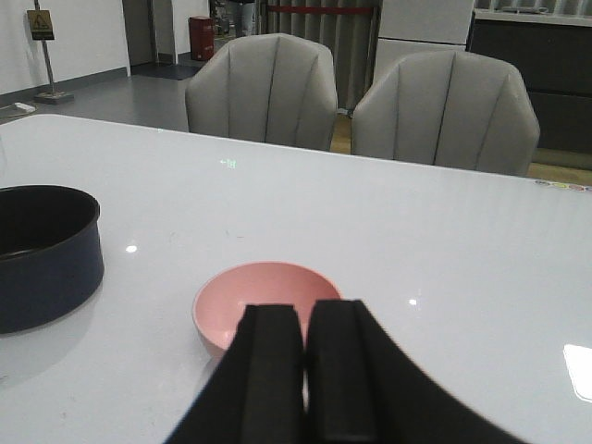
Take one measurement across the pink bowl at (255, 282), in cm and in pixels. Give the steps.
Physical size ≈ 13.0 cm
Edges: (195, 320), (332, 284)
Apparent size = √((332 - 195)² + (320 - 284)²) = 142 px
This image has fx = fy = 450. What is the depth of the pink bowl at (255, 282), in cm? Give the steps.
Depth = focal length × physical size / apparent size = 450 × 13.0 / 142 = 41.2 cm
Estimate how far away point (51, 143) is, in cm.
90.9
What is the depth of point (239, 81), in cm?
142.1
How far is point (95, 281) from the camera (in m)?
0.491
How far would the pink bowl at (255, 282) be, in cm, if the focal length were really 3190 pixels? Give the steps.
Depth = focal length × physical size / apparent size = 3190 × 13.0 / 142 = 292.0 cm
